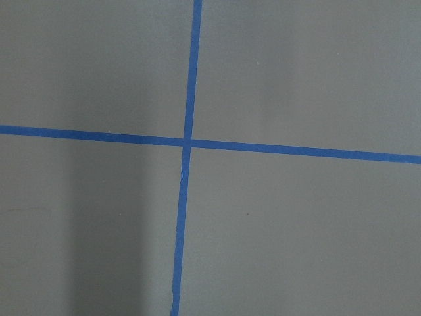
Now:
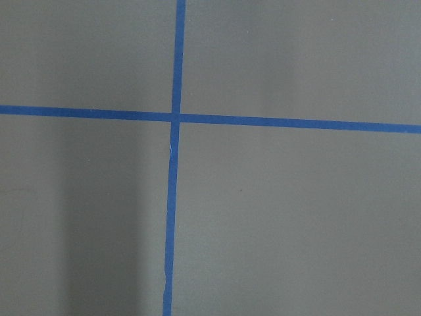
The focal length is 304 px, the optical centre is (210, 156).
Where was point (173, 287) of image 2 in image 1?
[179, 306]
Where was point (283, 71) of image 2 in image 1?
[290, 101]
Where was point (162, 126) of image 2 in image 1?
[174, 151]
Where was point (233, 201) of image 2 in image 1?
[240, 224]
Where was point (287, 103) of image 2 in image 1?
[293, 132]
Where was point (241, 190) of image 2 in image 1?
[248, 214]
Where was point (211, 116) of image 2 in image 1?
[221, 142]
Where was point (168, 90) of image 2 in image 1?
[181, 116]
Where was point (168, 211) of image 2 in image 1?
[177, 233]
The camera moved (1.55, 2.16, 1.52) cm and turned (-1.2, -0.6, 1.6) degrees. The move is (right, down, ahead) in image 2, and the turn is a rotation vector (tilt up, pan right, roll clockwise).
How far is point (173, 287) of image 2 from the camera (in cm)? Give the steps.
In image 1: (179, 306)
Lens distortion: small
Without the rotation = (179, 306) rotated by (1.2, 0.6, -1.6) degrees = (187, 299)
Disparity in x = 187 - 173 = 14 px
Pixels from centre = 187 - 210 = -23 px
Depth = (focal length · move right - pixels from centre · move ahead) / disparity = (304 · 1.55 - (-23) · 1.52) / 14 = (471.2 - (-34.96)) / 14 = 506.16 / 14 = 36.2 cm
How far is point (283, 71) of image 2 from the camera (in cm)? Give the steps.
In image 1: (290, 101)
Lens distortion: small
Without the rotation = (290, 101) rotated by (1.2, 0.6, -1.6) degrees = (292, 92)
Disparity in y = 92 - 71 = 21 px
Pixels from centre = 92 - 156 = -64 px
Depth = (focal length · move down - pixels from centre · move ahead) / disparity = (304 · 2.16 - (-64) · 1.52) / 21 = (656.64 - (-97.28)) / 21 = 753.92 / 21 = 35.9 cm
